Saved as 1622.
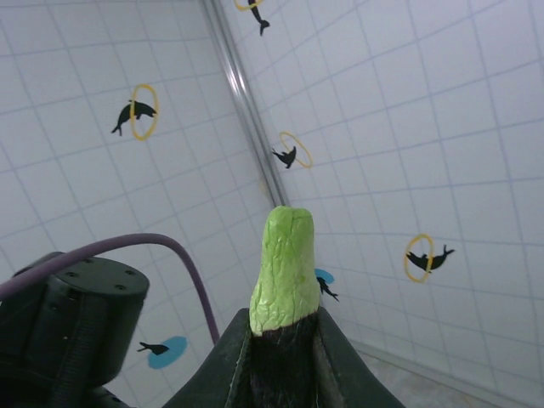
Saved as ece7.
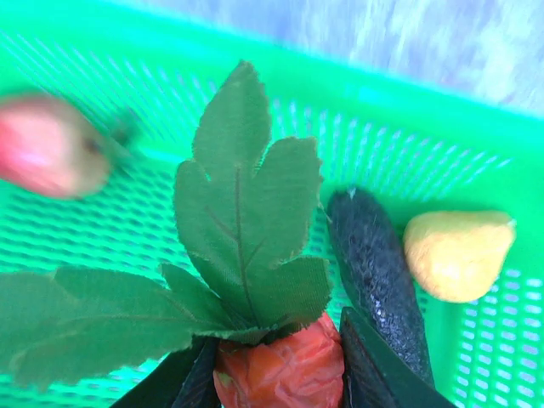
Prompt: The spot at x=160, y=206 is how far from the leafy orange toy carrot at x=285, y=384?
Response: 6.3 in.

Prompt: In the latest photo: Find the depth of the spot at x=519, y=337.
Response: 7.2 in.

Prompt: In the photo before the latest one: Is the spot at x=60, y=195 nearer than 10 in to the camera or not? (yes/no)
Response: No.

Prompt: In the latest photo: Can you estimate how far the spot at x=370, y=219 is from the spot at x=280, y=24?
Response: 6.1 in.

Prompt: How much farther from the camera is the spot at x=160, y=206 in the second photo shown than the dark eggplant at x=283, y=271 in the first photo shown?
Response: 5.2 in.

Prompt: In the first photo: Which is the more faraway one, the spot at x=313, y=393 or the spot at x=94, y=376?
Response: The spot at x=94, y=376.

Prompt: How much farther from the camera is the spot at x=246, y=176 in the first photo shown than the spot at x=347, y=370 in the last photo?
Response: 28.2 in.

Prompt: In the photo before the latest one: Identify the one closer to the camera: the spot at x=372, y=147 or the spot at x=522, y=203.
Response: The spot at x=522, y=203.

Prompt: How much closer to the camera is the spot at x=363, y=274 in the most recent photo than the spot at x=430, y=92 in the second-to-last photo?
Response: 11.5 in.

